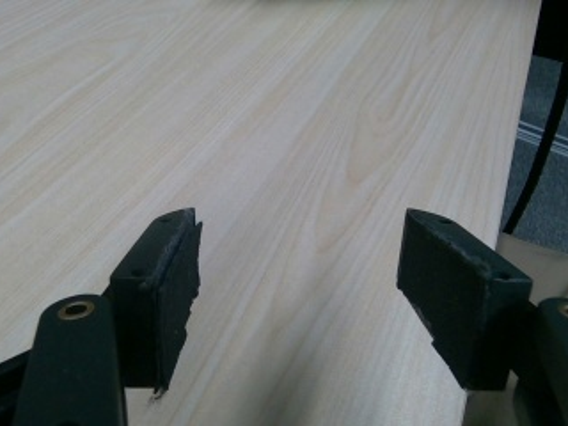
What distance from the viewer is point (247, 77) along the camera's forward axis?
0.230 meters

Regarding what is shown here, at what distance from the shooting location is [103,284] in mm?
146

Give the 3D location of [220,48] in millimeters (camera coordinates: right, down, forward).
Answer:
(-41, -105, 244)

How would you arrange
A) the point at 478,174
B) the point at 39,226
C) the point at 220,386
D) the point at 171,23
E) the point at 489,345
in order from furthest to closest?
the point at 171,23 → the point at 478,174 → the point at 39,226 → the point at 220,386 → the point at 489,345

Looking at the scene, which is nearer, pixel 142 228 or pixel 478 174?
pixel 142 228

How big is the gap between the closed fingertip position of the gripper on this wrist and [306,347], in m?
0.050

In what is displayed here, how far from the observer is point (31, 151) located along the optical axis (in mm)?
179

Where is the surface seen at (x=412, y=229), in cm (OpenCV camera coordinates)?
(3.2, 0.4, 9.7)

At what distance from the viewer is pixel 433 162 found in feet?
0.671

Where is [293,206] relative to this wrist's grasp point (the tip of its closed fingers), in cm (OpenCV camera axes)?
(0.0, -1.0, 6.4)

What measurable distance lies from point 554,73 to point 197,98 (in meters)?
1.730

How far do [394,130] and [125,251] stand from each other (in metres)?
0.153

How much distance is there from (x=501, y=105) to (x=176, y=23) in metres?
0.215

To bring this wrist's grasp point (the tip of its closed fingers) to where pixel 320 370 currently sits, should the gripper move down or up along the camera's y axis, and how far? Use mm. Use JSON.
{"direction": "down", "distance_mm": 48}

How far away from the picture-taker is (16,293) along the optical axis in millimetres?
140

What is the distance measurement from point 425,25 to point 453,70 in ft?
0.178

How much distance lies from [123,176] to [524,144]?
136.0cm

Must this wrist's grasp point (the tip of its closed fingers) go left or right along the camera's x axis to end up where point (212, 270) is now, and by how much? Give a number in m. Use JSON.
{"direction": "left", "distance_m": 0.033}

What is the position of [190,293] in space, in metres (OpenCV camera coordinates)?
(-0.022, 0.019, 0.090)

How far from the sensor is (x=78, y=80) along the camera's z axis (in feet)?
0.696

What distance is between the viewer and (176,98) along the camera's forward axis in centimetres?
21.3

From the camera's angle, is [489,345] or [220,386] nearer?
[489,345]

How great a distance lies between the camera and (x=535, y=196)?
111.3cm

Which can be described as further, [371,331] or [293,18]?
[293,18]

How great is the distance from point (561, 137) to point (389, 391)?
145.8cm

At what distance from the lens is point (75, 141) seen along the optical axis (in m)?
0.186

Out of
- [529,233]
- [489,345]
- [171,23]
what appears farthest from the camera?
[529,233]
